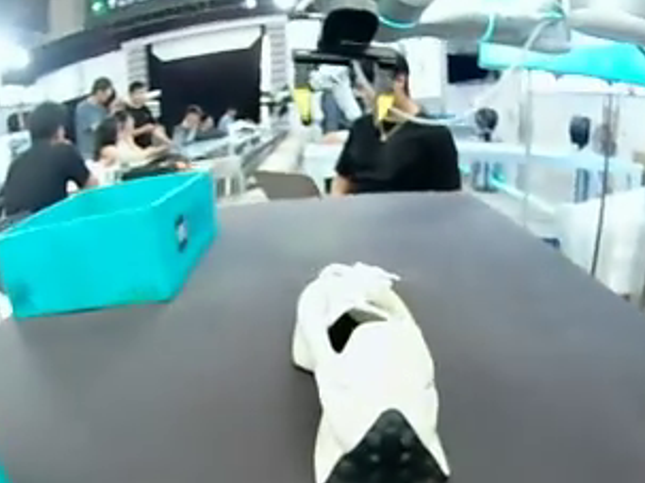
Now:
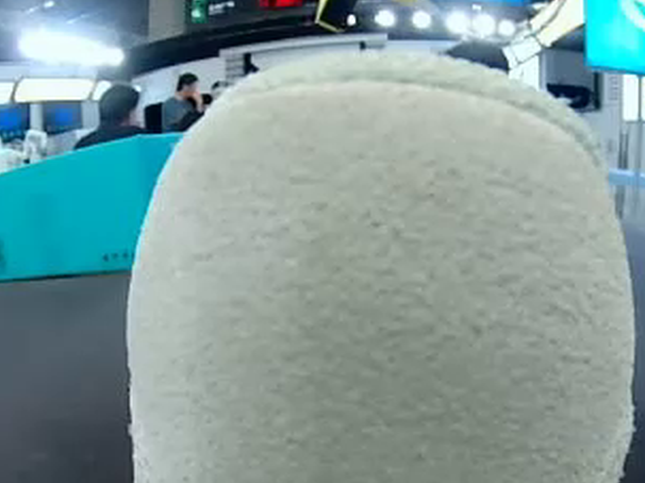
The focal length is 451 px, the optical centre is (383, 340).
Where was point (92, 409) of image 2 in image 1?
[201, 394]
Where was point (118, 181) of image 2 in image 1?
[135, 231]
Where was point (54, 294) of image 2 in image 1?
[96, 324]
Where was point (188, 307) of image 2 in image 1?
[354, 352]
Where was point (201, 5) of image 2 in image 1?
out of view
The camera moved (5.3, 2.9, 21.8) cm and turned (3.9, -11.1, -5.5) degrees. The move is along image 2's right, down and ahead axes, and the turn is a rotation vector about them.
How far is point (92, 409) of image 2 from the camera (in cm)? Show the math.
Match in image 1: (201, 394)
Lens distortion: too large to triangulate
Depth by eye ≈ 19.5 cm
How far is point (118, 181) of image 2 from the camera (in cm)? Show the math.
Match in image 1: (135, 231)
Lens distortion: too large to triangulate
Depth by eye ≈ 37.1 cm
